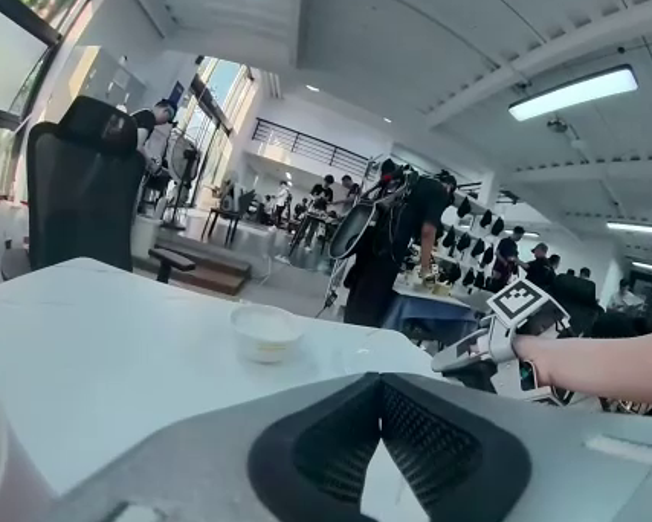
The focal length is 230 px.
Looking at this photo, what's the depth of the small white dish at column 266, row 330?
11.9 in.

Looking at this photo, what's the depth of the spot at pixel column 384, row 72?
89.7 in.

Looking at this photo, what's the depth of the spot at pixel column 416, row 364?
14.5 in.

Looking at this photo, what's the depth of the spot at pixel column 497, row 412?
2.3 in.

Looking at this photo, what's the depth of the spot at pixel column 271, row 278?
117.0 in.

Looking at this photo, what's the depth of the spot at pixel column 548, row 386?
5.8 in.

